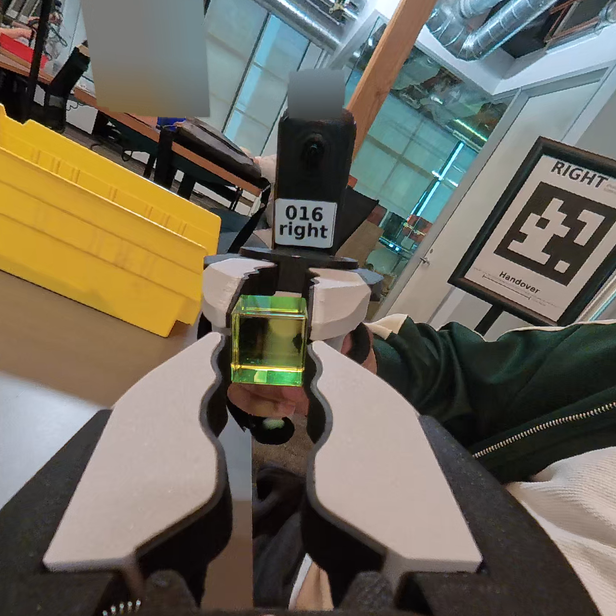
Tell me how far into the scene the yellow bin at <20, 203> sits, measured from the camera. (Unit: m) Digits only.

0.32

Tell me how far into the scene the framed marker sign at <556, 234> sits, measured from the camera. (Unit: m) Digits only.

0.86

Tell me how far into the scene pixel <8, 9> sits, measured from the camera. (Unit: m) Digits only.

1.23

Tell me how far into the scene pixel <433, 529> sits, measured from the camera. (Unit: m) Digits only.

0.06

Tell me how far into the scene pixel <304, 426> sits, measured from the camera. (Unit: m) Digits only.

1.78

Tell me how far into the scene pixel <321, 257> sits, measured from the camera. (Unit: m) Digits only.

0.26

